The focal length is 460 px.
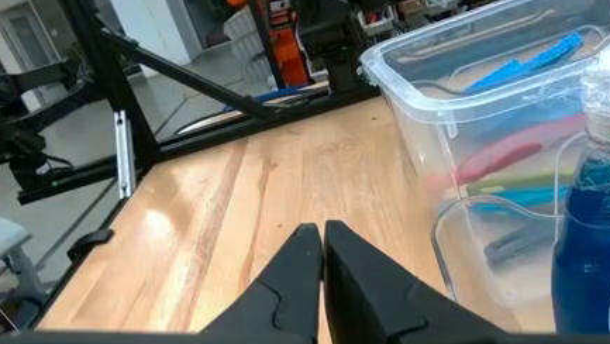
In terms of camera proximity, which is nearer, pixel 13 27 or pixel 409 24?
pixel 409 24

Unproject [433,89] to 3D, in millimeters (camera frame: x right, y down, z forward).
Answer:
(104, -68, 381)

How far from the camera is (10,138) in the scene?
74.5 cm

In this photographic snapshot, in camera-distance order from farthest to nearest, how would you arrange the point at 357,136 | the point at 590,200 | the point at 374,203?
the point at 357,136 → the point at 374,203 → the point at 590,200

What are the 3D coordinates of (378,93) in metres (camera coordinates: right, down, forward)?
(0.113, -0.123, 0.724)

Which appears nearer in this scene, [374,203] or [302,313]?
[302,313]

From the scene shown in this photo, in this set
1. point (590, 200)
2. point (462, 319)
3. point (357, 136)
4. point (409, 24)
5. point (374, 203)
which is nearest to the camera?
point (462, 319)

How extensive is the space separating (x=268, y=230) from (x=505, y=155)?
0.290 m

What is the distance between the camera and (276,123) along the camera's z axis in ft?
2.475

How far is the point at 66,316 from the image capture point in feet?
1.448

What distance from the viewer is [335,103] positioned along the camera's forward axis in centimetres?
73.7

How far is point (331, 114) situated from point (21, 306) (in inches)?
19.13

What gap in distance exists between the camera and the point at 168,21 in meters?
4.728

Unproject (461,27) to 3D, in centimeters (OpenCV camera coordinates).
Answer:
(12.2, -11.4, 36.5)

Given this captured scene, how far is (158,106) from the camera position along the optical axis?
144.83 inches

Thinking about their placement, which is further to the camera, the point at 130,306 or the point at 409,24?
the point at 409,24

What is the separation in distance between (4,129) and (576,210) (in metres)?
0.827

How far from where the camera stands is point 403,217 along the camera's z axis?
41.8 cm

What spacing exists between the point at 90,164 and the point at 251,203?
0.454 metres

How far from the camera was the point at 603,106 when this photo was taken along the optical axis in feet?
0.528

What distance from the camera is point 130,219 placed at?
60.9 cm

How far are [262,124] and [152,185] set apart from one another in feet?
0.663

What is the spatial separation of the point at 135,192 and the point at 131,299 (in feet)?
0.953
